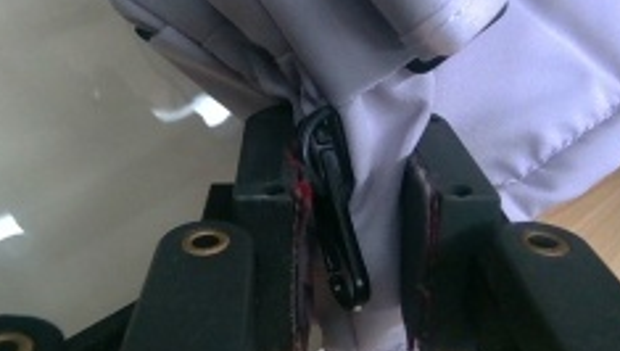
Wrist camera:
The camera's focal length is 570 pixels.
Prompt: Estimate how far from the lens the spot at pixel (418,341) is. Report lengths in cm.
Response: 8.7 centimetres

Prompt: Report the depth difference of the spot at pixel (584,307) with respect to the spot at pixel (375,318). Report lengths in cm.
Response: -3.1 centimetres

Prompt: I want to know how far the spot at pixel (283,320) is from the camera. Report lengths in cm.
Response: 8.1 centimetres

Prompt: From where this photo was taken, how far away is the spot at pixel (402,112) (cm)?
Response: 9.0 centimetres

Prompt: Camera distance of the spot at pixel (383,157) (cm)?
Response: 9.1 centimetres

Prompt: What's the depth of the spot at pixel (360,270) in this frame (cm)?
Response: 8.9 centimetres

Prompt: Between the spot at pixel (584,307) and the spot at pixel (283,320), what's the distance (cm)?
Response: 3.8 centimetres

